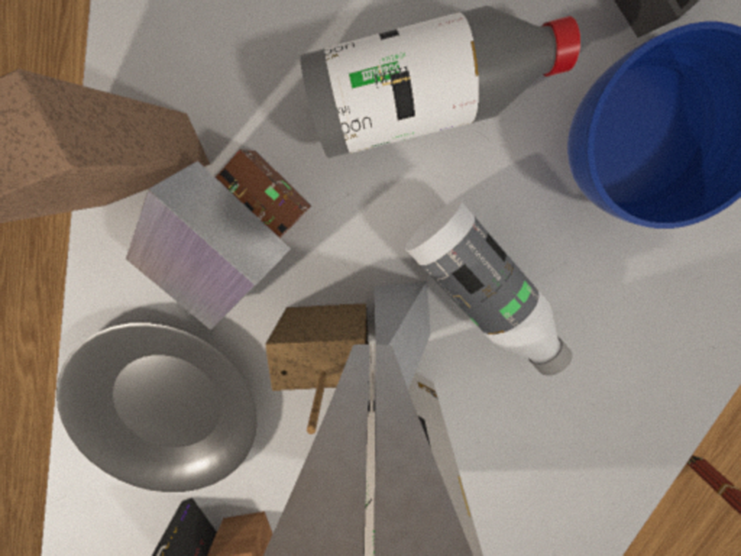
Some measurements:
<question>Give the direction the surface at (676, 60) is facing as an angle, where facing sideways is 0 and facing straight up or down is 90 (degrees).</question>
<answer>22°</answer>
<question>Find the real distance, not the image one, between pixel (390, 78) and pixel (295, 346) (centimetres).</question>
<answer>17.4cm</answer>
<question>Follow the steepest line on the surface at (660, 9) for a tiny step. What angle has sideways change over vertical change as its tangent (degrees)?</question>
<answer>0°</answer>
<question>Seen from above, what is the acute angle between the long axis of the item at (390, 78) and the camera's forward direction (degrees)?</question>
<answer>77°</answer>
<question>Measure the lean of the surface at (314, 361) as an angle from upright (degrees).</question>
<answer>90°</answer>
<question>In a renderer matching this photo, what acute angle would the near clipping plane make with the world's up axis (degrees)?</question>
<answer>73°</answer>
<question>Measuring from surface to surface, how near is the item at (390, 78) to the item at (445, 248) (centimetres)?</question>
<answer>4.8cm</answer>
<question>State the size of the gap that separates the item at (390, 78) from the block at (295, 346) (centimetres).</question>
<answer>11.7cm</answer>
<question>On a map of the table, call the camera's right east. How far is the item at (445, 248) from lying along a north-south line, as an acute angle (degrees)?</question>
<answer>43°</answer>
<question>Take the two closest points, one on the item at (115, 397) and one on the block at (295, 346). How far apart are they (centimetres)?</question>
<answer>4.1cm</answer>
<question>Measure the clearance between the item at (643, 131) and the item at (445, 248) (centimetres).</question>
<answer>6.5cm</answer>
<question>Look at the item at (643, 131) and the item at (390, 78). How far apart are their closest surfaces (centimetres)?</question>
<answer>1.9cm</answer>
